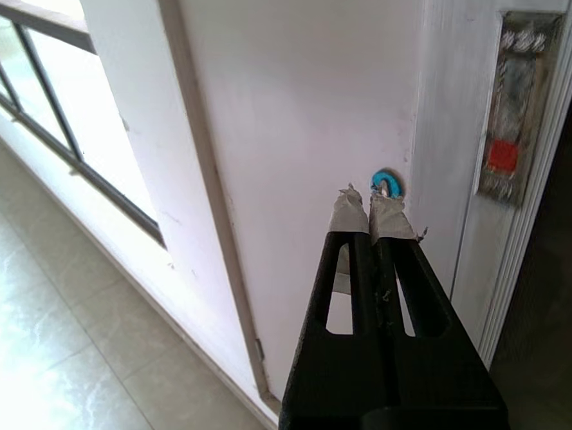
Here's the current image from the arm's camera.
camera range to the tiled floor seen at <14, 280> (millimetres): 2446
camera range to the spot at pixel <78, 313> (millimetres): 2162
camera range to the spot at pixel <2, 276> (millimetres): 2485
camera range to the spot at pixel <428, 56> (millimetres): 394
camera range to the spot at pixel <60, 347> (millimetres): 2008
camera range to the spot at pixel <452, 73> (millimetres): 379
